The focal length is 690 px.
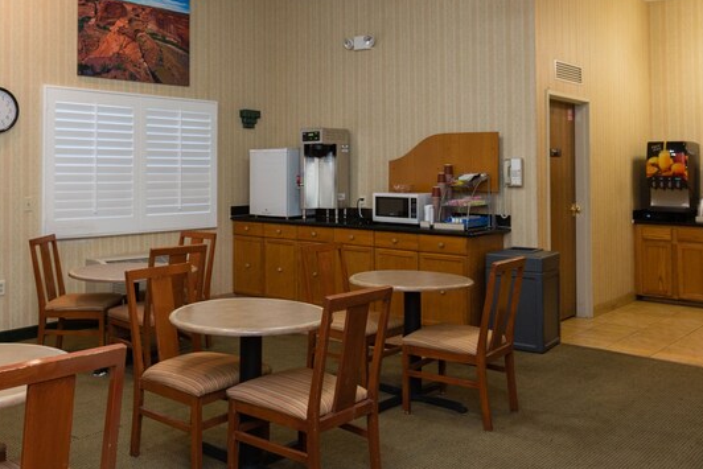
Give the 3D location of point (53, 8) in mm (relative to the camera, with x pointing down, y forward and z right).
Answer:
(-1999, 5774, -2647)

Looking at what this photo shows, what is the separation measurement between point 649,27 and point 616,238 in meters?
2.67

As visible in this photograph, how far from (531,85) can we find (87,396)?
14.1ft

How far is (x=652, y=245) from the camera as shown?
8.14 meters

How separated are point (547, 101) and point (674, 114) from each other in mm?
2961

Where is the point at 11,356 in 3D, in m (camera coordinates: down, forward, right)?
(0.47, 2.67, -1.33)

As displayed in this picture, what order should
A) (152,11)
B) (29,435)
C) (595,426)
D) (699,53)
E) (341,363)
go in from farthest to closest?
(699,53)
(152,11)
(595,426)
(341,363)
(29,435)

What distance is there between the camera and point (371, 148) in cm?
717

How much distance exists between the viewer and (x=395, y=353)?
5.47 meters

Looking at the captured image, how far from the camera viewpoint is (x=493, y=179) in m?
6.29

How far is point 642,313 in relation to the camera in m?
7.58

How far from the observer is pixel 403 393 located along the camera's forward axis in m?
4.40

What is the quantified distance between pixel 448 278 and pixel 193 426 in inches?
81.4

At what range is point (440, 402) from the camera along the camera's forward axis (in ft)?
14.8

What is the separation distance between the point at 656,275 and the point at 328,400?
609cm

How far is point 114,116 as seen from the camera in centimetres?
629

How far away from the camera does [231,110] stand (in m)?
7.46

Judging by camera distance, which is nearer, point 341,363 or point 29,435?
point 29,435

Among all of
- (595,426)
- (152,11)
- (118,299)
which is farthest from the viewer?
(152,11)

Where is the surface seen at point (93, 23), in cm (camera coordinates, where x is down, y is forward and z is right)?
(-195, 607, -239)

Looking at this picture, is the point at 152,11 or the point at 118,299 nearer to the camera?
the point at 118,299

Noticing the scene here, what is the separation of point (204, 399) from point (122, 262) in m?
3.06

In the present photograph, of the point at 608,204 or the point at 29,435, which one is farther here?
the point at 608,204
